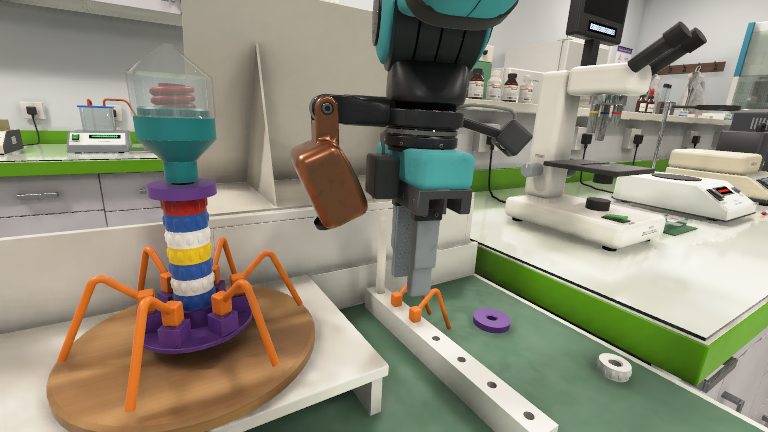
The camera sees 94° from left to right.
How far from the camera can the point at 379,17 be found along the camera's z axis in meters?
0.266

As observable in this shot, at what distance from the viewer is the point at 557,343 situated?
1.527 ft

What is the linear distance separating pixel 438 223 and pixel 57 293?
1.260 ft

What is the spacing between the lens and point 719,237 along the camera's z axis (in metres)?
0.780

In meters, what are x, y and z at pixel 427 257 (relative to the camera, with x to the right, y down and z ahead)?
(0.038, 0.036, 0.315)

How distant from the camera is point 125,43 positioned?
1.987 metres

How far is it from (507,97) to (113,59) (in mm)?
2112

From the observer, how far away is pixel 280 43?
484mm

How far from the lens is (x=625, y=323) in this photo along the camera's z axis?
46.9 cm

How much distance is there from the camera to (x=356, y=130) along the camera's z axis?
0.646m

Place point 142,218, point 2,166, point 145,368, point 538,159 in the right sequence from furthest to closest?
point 142,218, point 2,166, point 538,159, point 145,368

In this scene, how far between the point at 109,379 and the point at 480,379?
0.315 meters

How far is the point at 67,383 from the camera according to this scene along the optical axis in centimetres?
26.9

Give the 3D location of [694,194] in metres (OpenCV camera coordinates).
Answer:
(0.797, -0.055, 0.925)

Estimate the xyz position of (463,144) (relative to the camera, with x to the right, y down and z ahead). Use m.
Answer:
(0.241, -0.217, 1.092)

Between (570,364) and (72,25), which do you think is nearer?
(570,364)

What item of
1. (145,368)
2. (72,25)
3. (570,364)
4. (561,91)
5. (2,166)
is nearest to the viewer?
(145,368)

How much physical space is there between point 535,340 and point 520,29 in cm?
374.7

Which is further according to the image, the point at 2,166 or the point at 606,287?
the point at 2,166

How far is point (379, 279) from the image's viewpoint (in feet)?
1.660

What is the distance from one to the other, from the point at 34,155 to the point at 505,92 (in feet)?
6.176

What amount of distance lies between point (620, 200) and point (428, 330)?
93.6 cm

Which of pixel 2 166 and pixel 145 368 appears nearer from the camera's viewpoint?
pixel 145 368
